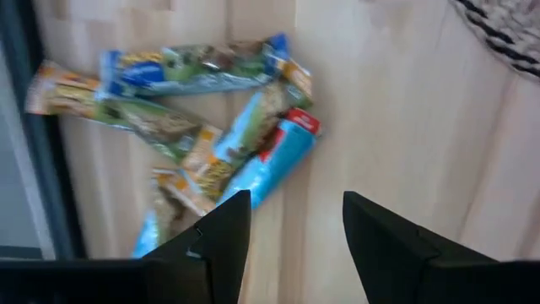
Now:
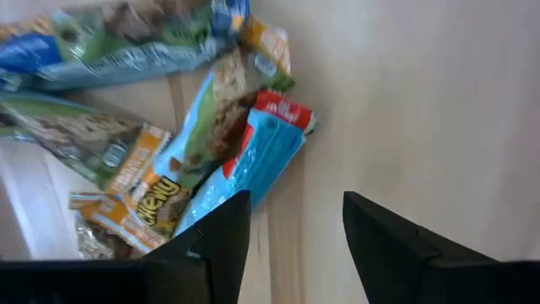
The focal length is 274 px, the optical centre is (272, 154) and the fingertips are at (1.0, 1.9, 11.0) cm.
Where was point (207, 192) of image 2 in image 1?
[245, 173]
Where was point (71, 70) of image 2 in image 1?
[167, 85]
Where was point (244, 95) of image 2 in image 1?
[280, 110]
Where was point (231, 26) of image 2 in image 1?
[277, 66]
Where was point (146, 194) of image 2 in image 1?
[207, 171]
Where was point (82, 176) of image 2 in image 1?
[163, 155]
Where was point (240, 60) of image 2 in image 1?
[280, 87]
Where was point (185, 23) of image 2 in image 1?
[247, 62]
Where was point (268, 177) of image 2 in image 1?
[289, 165]
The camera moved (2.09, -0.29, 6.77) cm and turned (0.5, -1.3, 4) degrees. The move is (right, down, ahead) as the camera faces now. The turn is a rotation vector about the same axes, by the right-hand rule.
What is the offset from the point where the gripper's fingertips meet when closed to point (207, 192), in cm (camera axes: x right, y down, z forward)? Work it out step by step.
Match in image 1: (245, 173)
Lens distortion: small
With the camera's turn undone = (245, 173) rotated by (-0.5, 1.3, -4) degrees = (253, 177)
Disparity in x = 253 - 207 = 46 px
Pixels from centre = 253 - 272 = -19 px
Depth = (focal length * move right - pixels from centre * move ahead) / disparity = (274 * 2.09 - (-19) * 6.77) / 46 = (572.66 - (-128.63)) / 46 = 701.29 / 46 = 15.2 cm
Right of the camera = (x - centre x) * depth / focal length = (207 - 272) * 15.2 / 274 = -3.6 cm
Down from the camera = (y - centre y) * depth / focal length = (192 - 154) * 15.2 / 274 = 2.1 cm
From the fingertips = (right, down, depth) - fingertips = (-3.6, 2.1, 15.2) - (1.0, 1.9, 11.0) = (-4.6, 0.2, 4.2) cm
If I closed now, would that point be between the fingertips? no
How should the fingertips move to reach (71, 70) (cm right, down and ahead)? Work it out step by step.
Match in image 1: (167, 85)
Lens distortion: small
With the camera's turn undone = (167, 85) rotated by (-0.5, 1.3, -4) degrees = (170, 95)
Disparity in x = 170 - 71 = 99 px
Pixels from centre = 170 - 272 = -102 px
Depth = (focal length * move right - pixels from centre * move ahead) / disparity = (274 * 2.09 - (-102) * 6.77) / 99 = (572.66 - (-690.54)) / 99 = 1263.2 / 99 = 12.8 cm
Right of the camera ≈ -9.6 cm
Down from the camera ≈ -4.0 cm
From the fingertips = (right, down, depth) - fingertips = (-9.6, -4.0, 12.8) - (1.0, 1.9, 11.0) = (-10.6, -5.9, 1.8) cm
If I closed now, would that point be between the fingertips? no
